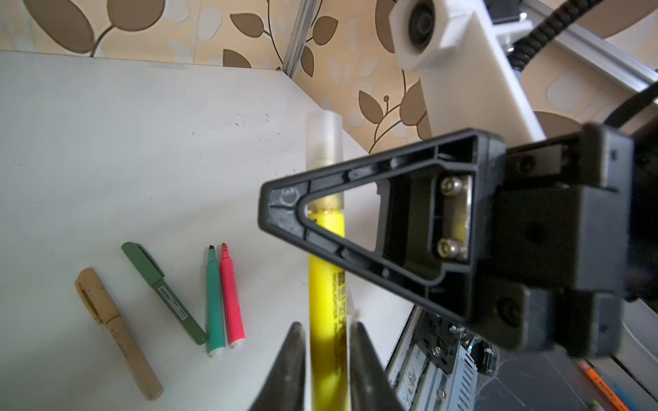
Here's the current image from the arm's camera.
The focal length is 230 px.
Q: What do the fingertips have to move, sideways, up/down and forward/back, to reach the yellow marker at (326, 291)? In centimeters, please. No need to be exact.
A: About 0 centimeters left, 2 centimeters up and 0 centimeters forward.
Q: What's the distance from my viewpoint to the dark green pen at (163, 291)? In centimeters, please. No need to be exact.
A: Roughly 24 centimeters from the viewpoint.
Q: I want to know the distance between the gripper fingertips and the tan pen at (117, 330). In centimeters, please. No need to be exact.
A: About 23 centimeters.
Q: What's the left-right separation from the fingertips to the pink-red marker at (231, 302)? In centimeters, please. No need to be exact.
A: 11 centimeters left to line up with the pink-red marker at (231, 302).
Q: Advance the TCP 20 centimeters along its approach direction: would it remain short of the pink-red marker at (231, 302)?
A: nope
